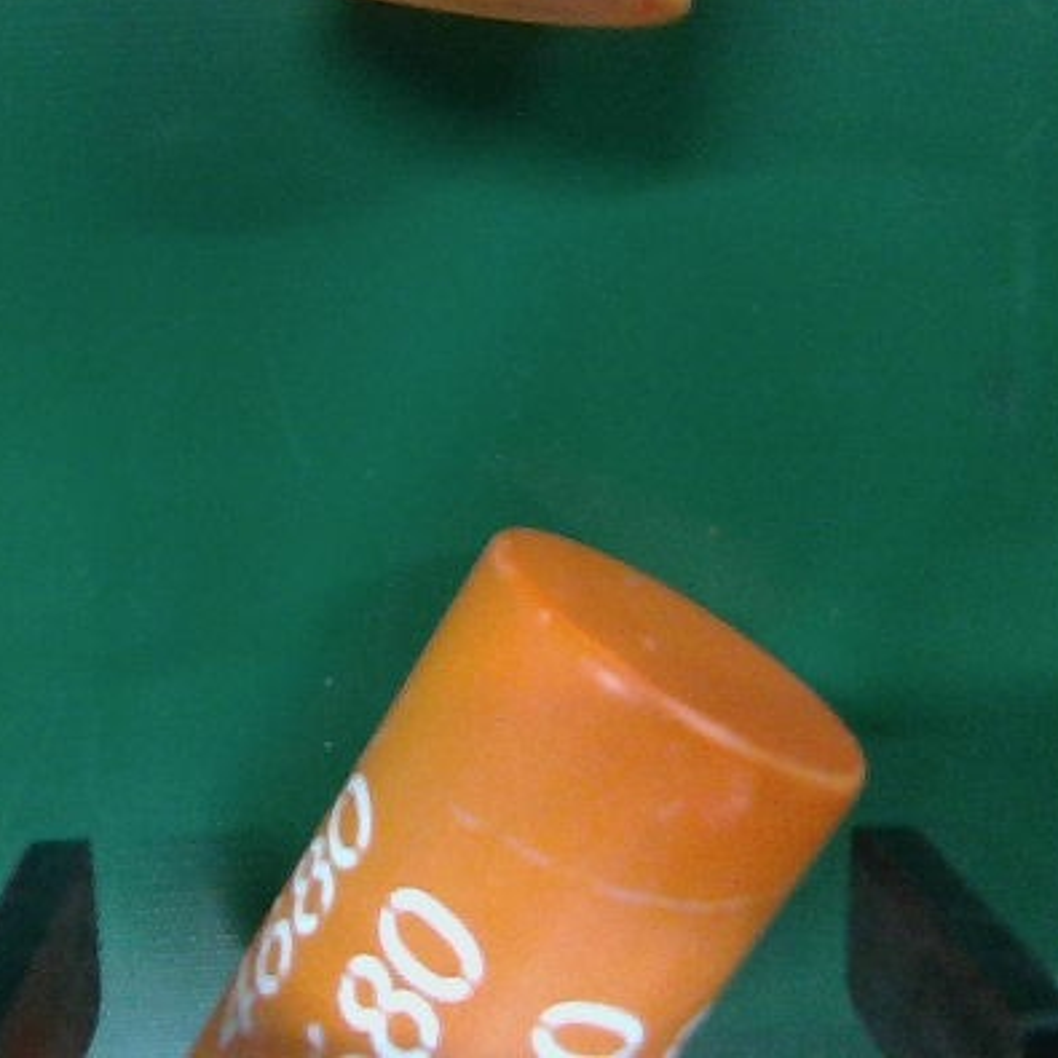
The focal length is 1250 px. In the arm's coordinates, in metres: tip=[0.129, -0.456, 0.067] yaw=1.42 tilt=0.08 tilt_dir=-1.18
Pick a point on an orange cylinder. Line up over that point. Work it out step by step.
Orange cylinder: at (595, 791)
Spot straight below the gripper: (464, 863)
Offset right in the picture ≈ 0.013 m
Offset up in the picture ≈ 0.029 m
Picture right, in the arm's axes = (cos(yaw), sin(yaw)) = (cos(1.42), sin(1.42)) = (0.150, 0.989)
Picture up, in the arm's axes = (-sin(yaw), cos(yaw)) = (-0.989, 0.150)
Move = offset right · picture right + offset up · picture up = 0.013 · (0.150, 0.989) + 0.029 · (-0.989, 0.150) = (-0.027, 0.017) m
New position = tip + move = (0.129, -0.456) + (-0.027, 0.017) = (0.102, -0.439) m
Length of the move = √((-0.027)² + 0.017²) = 0.032 m
Lined up to begin with (within 0.02 m)? 0.032 ≥ 0.02, so no
